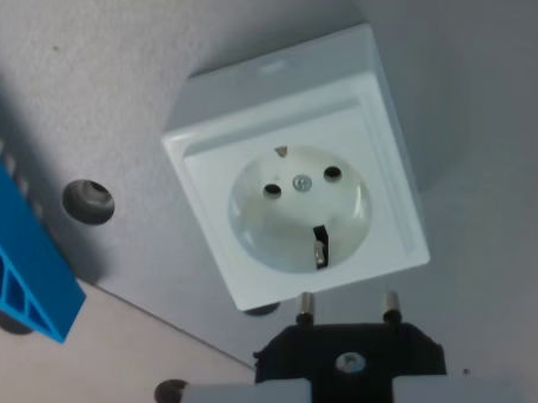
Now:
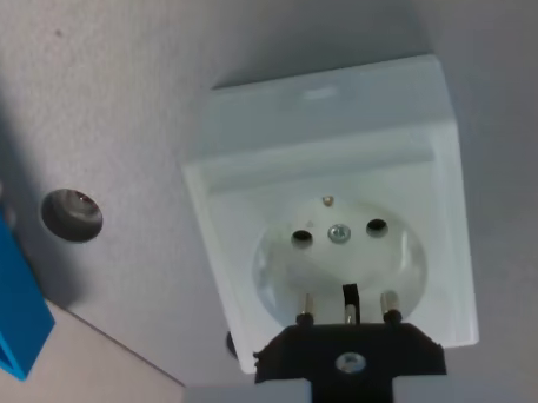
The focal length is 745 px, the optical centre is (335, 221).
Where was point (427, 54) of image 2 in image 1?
[362, 24]
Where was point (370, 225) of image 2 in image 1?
[326, 173]
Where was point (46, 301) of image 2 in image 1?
[77, 279]
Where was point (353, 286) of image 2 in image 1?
[322, 228]
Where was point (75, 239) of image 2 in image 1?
[94, 222]
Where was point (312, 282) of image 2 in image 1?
[286, 227]
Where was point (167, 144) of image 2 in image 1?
[158, 130]
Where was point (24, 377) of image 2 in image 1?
[62, 340]
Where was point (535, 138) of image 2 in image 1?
[465, 85]
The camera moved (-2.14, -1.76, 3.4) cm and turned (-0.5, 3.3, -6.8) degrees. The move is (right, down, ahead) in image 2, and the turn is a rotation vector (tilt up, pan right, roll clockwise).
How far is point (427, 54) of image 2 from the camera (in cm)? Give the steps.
Same point in image 1: (362, 24)
Lens distortion: small
With the camera's turn undone = (362, 24) rotated by (0.5, -3.3, 6.8) degrees = (343, 19)
Parallax in x = 343 - 427 = -84 px
Pixels from centre = 343 - 335 = 8 px
Depth = (focal length · move right - pixels from centre · move ahead) / parallax = (745 · (-2.14) - 8 · 3.4) / (-84) = (-1594.3 - 27.2) / (-84) = -1621.5 / (-84) = 19.3 cm
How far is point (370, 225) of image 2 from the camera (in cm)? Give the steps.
Same point in image 1: (326, 173)
Lens distortion: small
With the camera's turn undone = (326, 173) rotated by (0.5, -3.3, 6.8) degrees = (289, 163)
Parallax in x = 289 - 370 = -81 px
Pixels from centre = 289 - 335 = -46 px
Depth = (focal length · move right - pixels from centre · move ahead) / parallax = (745 · (-2.14) - (-46) · 3.4) / (-81) = (-1594.3 - (-156.4)) / (-81) = -1437.9 / (-81) = 17.8 cm
